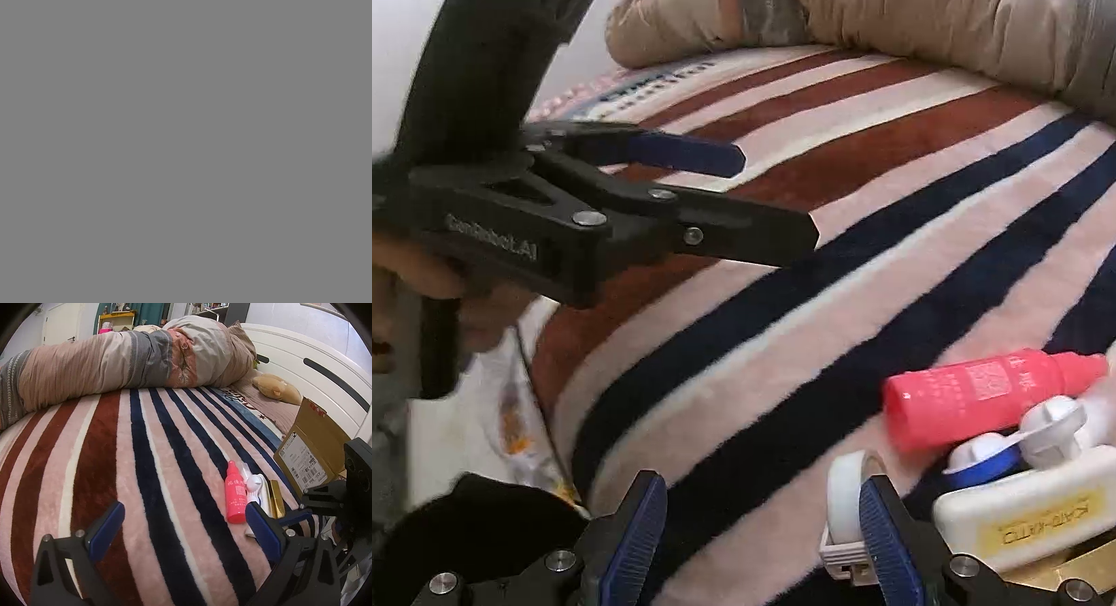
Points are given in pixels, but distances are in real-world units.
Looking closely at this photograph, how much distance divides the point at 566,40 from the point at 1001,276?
0.255 metres

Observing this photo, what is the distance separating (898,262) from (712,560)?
18.7 cm

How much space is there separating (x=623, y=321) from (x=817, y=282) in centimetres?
11.8

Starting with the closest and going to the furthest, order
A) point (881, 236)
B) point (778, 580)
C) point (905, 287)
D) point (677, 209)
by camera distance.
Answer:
point (677, 209) → point (778, 580) → point (905, 287) → point (881, 236)

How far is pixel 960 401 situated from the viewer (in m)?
0.141

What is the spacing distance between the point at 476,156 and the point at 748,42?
0.756m

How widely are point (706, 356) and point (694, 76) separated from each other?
59.1 centimetres

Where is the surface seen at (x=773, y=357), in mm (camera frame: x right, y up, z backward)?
(15, -27, -205)

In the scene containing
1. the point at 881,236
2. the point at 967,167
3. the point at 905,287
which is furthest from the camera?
the point at 967,167

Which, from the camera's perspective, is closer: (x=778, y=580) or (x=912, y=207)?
(x=778, y=580)

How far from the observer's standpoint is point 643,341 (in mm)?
234

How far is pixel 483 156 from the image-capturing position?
108 millimetres

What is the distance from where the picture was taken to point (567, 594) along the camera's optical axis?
6.0 centimetres

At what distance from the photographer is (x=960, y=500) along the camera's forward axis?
4.56 inches

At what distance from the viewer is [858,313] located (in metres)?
0.214

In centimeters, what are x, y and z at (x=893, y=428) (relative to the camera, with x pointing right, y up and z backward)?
(6.1, -5.0, -15.7)

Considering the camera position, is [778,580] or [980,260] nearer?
[778,580]

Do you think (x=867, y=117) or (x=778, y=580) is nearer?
(x=778, y=580)

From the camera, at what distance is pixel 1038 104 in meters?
0.388

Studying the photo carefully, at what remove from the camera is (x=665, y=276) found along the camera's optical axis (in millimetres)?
268

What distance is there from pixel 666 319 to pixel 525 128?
13.3cm

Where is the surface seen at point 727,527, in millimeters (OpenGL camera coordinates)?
(-7, -90, -152)

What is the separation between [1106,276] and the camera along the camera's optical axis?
0.193 metres
